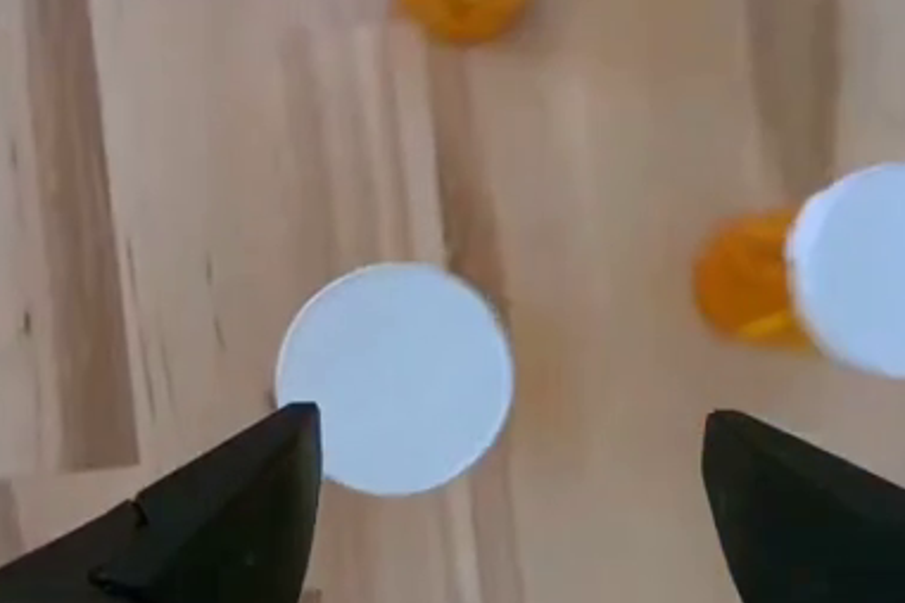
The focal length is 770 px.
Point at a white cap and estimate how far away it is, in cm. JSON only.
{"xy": [393, 347], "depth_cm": 14.7}
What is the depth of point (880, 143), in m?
0.223
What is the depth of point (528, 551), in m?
0.214
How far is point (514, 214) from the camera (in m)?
0.214
